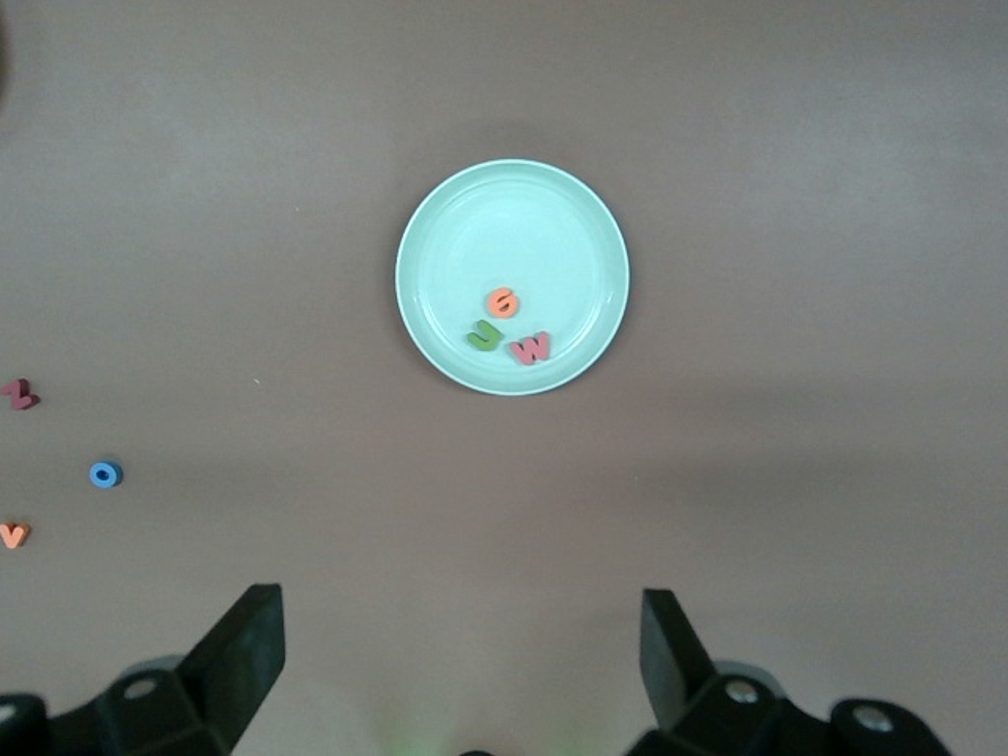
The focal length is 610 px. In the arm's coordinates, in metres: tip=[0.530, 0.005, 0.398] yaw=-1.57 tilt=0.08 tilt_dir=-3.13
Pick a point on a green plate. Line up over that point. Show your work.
Green plate: at (506, 214)
Where the gripper would land: (490, 363)
Error right in the picture ~ 0.015 m
Error up in the picture ~ 0.130 m
Picture right, in the arm's axes = (cos(yaw), sin(yaw)) = (cos(-1.57), sin(-1.57)) = (0.001, -1.000)
Picture up, in the arm's axes = (-sin(yaw), cos(yaw)) = (1.000, 0.001)
Move = error right * picture right + error up * picture up = 0.015 * (0.001, -1.000) + 0.130 * (1.000, 0.001) = (0.130, -0.015) m
Target = tip + move = (0.530, 0.005) + (0.130, -0.015) = (0.660, -0.010) m
Length of the move = sqrt(0.130**2 + (-0.015)**2) = 0.131 m
Lined up before the move (within 0.02 m)? 0.131 >= 0.02, so no
